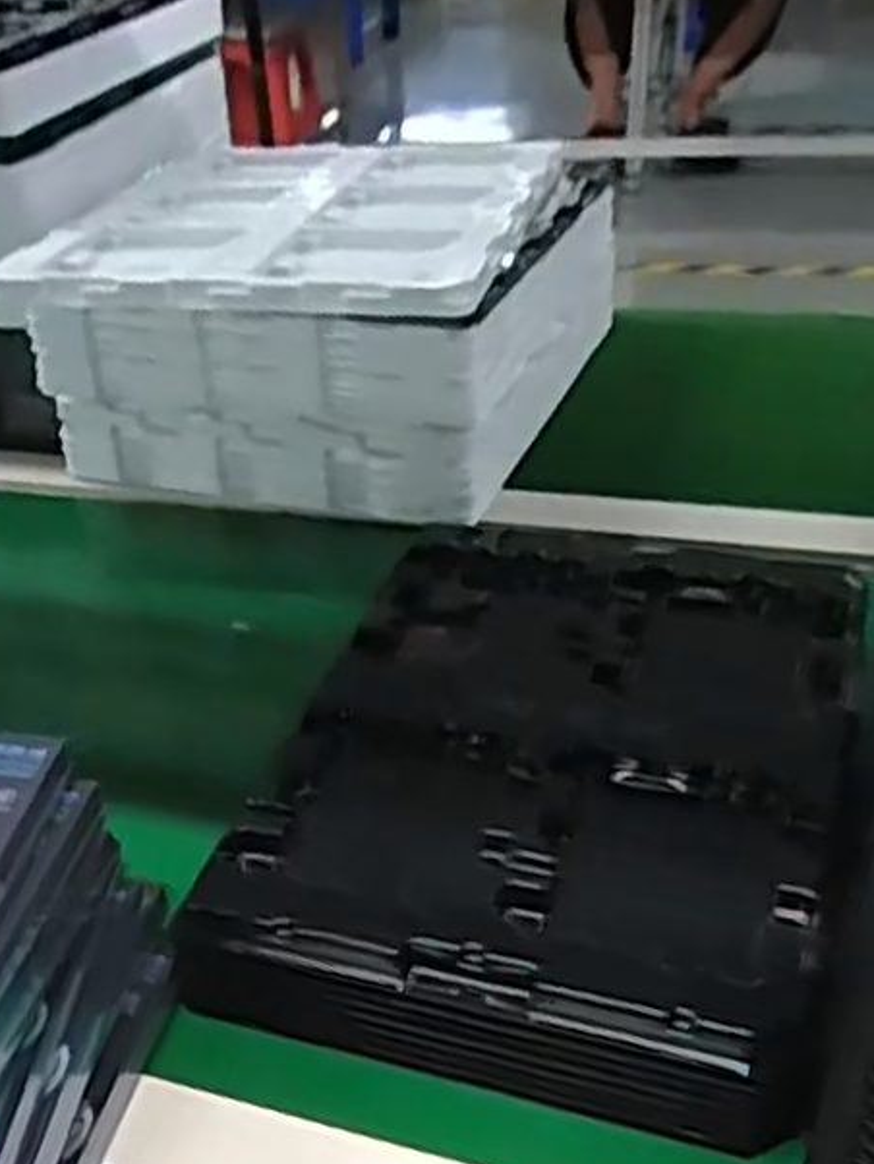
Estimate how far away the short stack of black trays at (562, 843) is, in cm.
53.2
